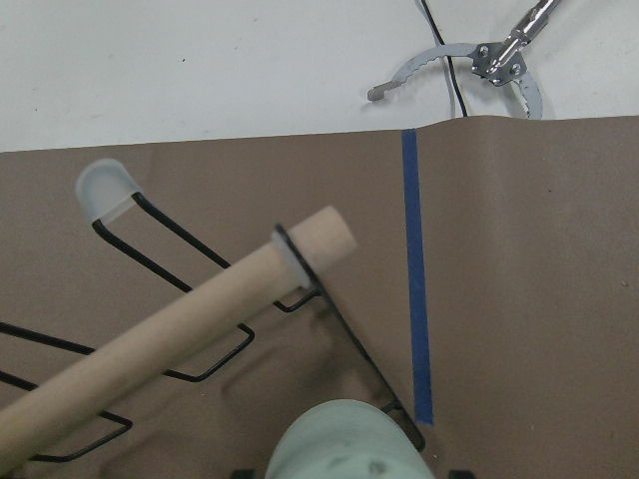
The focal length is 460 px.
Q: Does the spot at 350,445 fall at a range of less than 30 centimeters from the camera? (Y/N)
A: Y
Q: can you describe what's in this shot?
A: A pale wooden dowel with black wire pieces attached sits over brown paper with a strip of blue tape, with a metal clamp-like tool on the white surface behind and a pale green rounded tip at the bottom edge.
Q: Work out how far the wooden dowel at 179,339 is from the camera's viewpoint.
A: 11.9 centimeters
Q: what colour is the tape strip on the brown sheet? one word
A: Blue
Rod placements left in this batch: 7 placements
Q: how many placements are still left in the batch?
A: There are 7 placements left.
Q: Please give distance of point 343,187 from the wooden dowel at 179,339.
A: 22.0 centimeters
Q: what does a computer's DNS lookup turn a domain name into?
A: An IP address
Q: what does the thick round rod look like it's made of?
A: Bare, pale wood
